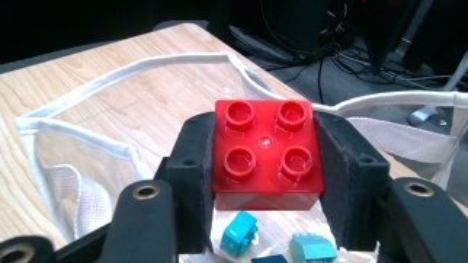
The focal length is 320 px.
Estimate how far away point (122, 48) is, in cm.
53.9
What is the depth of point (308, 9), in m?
1.565
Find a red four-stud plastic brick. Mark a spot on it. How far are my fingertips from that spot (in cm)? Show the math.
Where the fingertips would meet: at (262, 139), depth ≈ 11.2 cm
Red four-stud plastic brick: at (265, 148), depth ≈ 9.8 cm
Ahead = object depth − fingertip depth = 9.8 − 11.2 = -1.4 cm
Right of the fingertips ≈ 0.0 cm
Down from the fingertips ≈ 0.2 cm
Distance = √(ahead² + right² + down²) = √((-1.4)² + 0.0² + 0.2²) = 1.4 cm
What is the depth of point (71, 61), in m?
0.495
